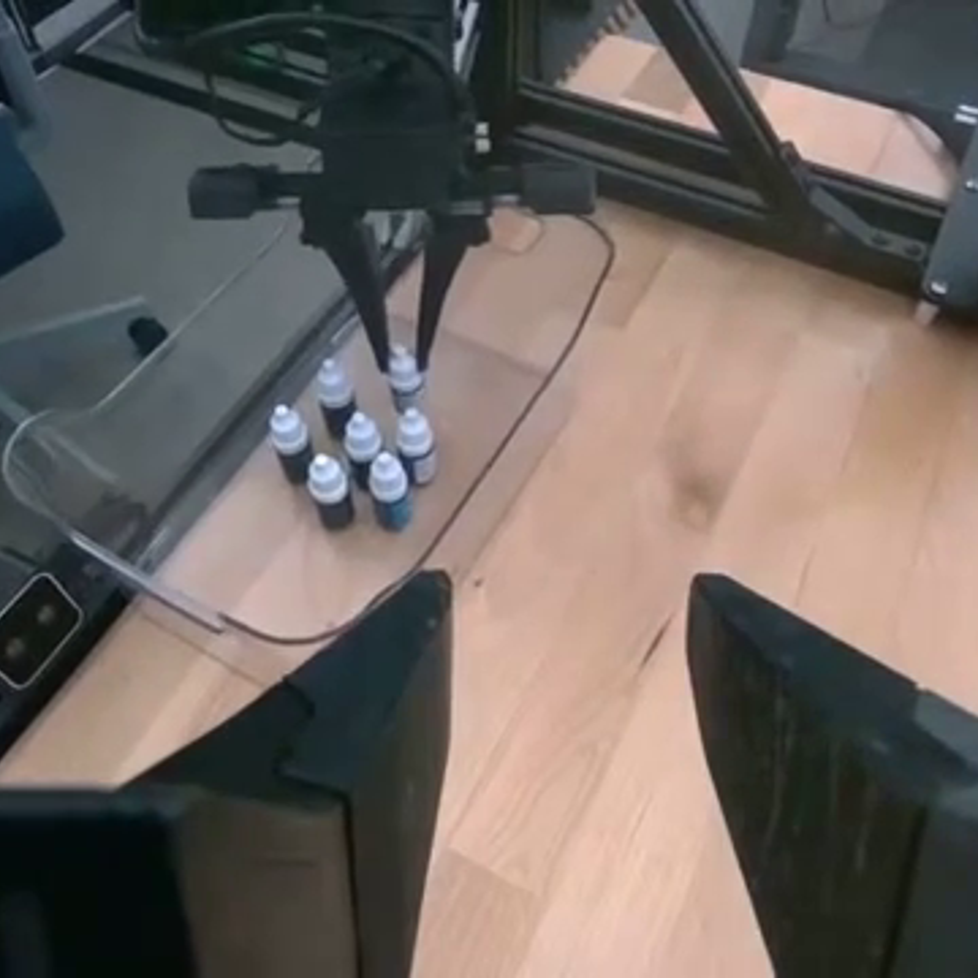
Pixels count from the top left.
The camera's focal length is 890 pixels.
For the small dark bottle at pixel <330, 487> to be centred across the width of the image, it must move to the right.
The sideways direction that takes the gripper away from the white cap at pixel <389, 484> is right.
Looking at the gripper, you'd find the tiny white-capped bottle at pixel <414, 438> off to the left in this shot.
